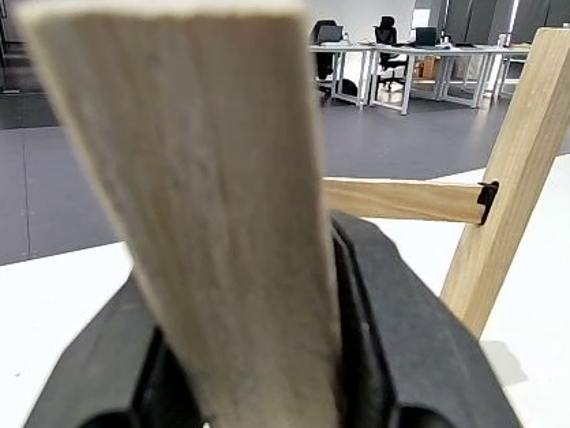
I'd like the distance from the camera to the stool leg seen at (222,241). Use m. 0.053 m
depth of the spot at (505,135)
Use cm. 20.6 cm
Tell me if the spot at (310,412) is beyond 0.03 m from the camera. Yep
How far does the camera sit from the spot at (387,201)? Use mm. 221 mm
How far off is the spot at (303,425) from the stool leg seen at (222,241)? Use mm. 35 mm
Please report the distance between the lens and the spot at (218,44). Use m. 0.046 m
